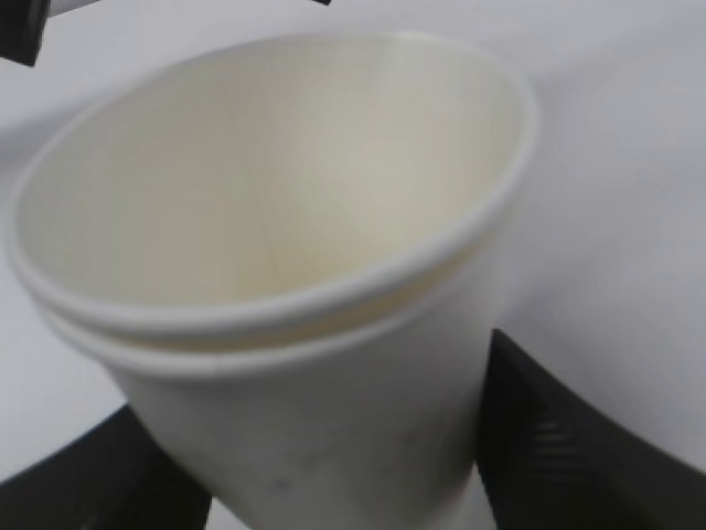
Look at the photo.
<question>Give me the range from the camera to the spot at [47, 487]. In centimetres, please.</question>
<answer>6.6 cm</answer>
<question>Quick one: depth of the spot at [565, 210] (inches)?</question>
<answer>8.7 in</answer>
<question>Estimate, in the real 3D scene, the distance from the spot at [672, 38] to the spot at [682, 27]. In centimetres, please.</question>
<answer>1.4 cm</answer>
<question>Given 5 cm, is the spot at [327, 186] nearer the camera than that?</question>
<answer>No</answer>
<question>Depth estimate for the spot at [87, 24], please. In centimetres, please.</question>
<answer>53.1 cm</answer>
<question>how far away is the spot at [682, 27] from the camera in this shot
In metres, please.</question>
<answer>0.306 m</answer>
